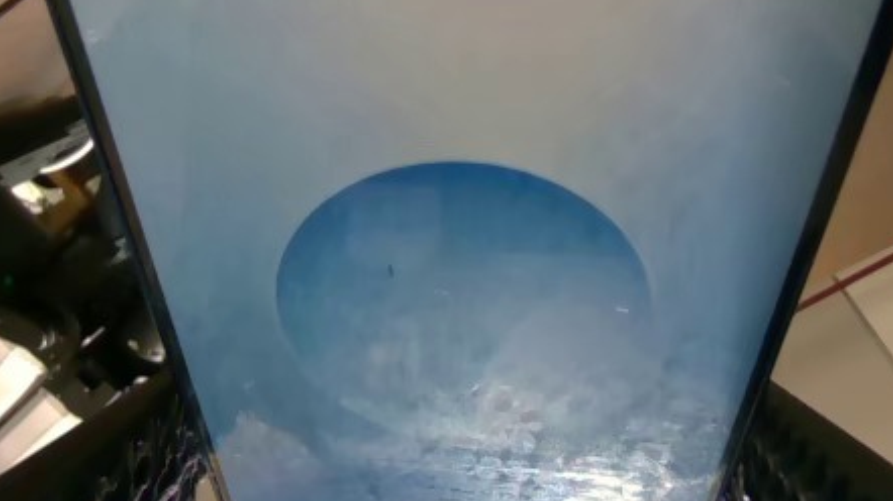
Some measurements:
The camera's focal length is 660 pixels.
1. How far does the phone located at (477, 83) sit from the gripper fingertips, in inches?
2.1 in
